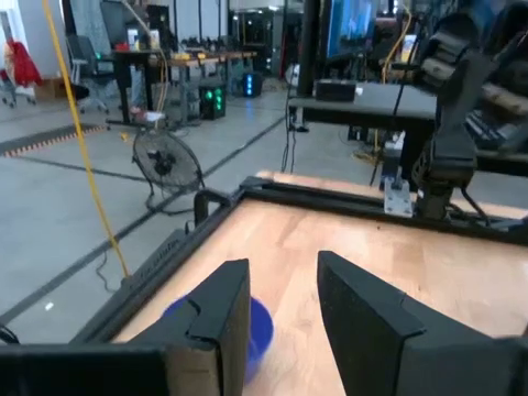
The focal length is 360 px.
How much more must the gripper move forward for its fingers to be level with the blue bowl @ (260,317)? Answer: 23.1 centimetres
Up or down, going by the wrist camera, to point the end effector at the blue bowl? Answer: down
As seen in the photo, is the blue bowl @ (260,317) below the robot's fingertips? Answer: yes
